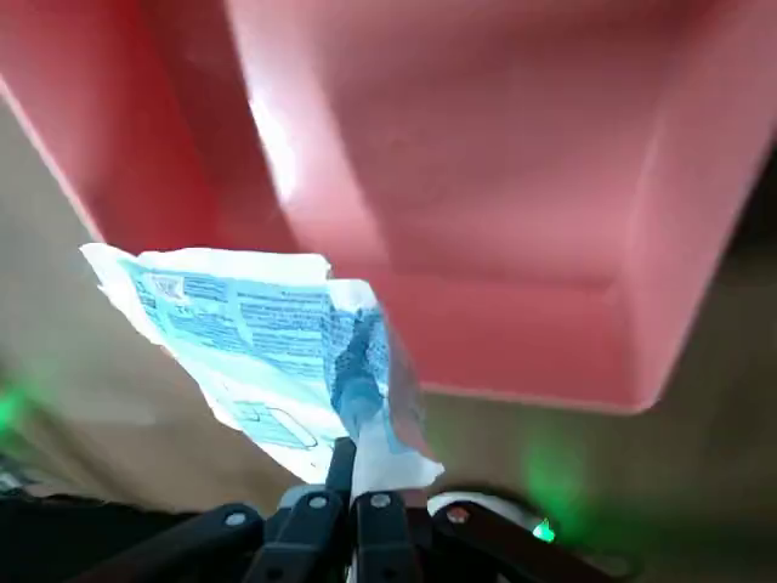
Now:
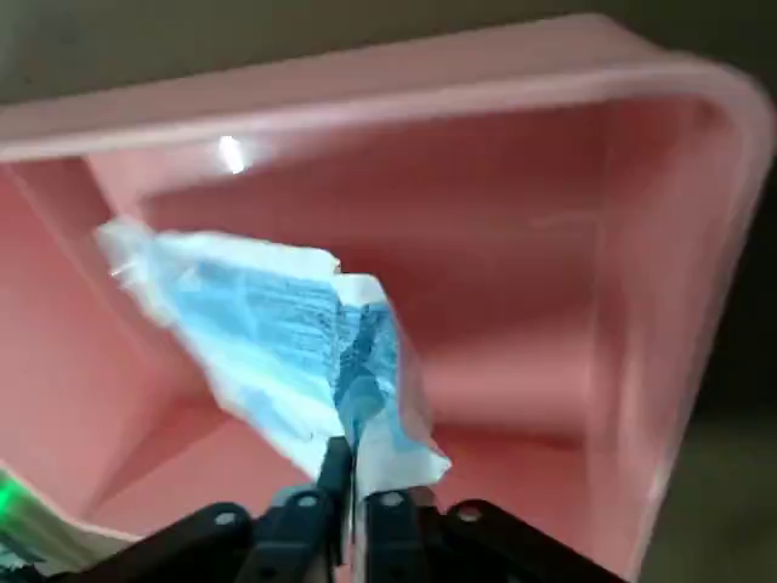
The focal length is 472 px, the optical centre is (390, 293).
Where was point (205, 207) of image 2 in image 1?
[339, 46]
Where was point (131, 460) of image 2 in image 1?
hidden
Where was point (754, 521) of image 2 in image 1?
[745, 348]
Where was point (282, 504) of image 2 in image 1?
on the gripper
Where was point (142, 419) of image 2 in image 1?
hidden
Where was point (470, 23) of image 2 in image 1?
out of view
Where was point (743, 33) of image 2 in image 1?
out of view
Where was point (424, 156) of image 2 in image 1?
out of view
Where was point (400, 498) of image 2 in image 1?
on the gripper
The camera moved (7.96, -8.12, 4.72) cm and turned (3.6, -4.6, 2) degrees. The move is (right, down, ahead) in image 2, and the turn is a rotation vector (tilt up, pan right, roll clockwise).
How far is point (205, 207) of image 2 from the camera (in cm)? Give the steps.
Same point in image 1: (339, 46)
Lens distortion: small
Corrected for the turn = (339, 46) rotated by (-3.6, 4.6, -2) degrees = (370, 85)
Disparity in x = 370 - 205 = 165 px
Pixels from centre = 370 - 390 = -20 px
Depth = (focal length * move right - pixels from centre * move ahead) / disparity = (472 * 7.96 - (-20) * 4.72) / 165 = (3757.12 - (-94.4)) / 165 = 3851.52 / 165 = 23.3 cm
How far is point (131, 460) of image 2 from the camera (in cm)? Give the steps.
Same point in image 1: hidden, so can't triangulate
Estimated depth ≈ 32.9 cm
